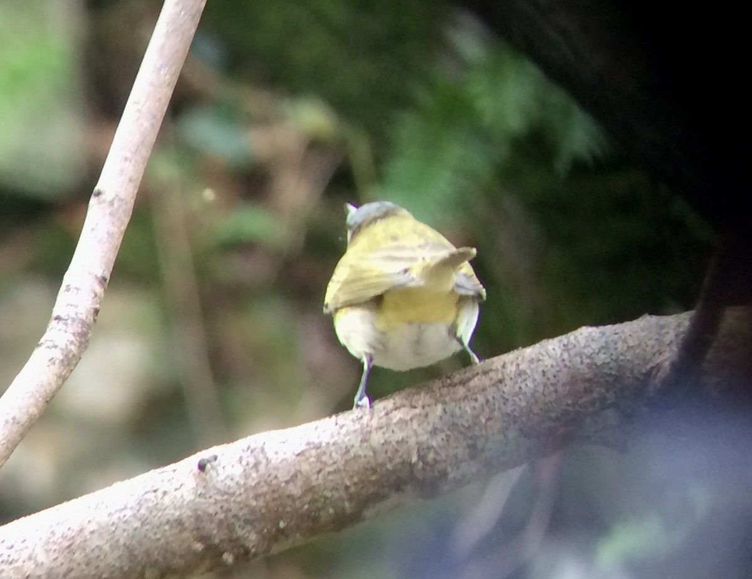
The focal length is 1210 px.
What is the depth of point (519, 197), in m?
0.579
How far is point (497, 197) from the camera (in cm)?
58.1
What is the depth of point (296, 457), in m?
0.378
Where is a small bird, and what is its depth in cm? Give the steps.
Location: (401, 293)
Endpoints: (378, 201), (420, 367)
Size in pixels = sqrt((420 - 378)^2 + (367 - 201)^2) = 171 px
Actual size ≈ 6.0 cm
Depth = focal length * actual size / size in pixels = 1210 * 6.0 / 171 = 42.5 cm
